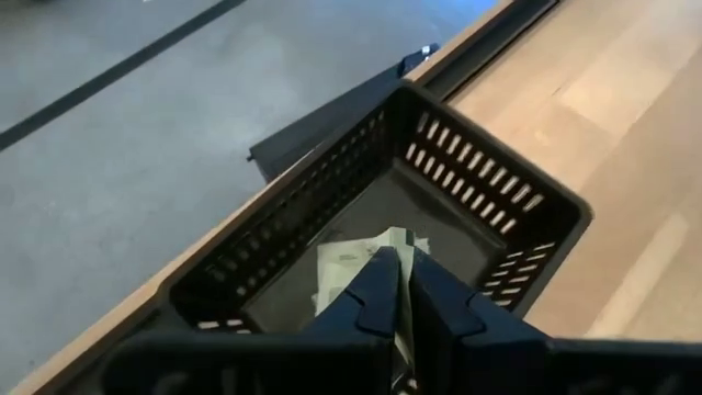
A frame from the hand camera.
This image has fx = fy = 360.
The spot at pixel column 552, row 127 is 0 millimetres above the tabletop.
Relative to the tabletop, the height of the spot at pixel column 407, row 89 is 51 millimetres.
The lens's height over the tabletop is 196 millimetres.
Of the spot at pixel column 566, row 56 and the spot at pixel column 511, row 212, the spot at pixel column 566, row 56 is lower.
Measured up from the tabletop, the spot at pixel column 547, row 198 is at 46 millimetres.
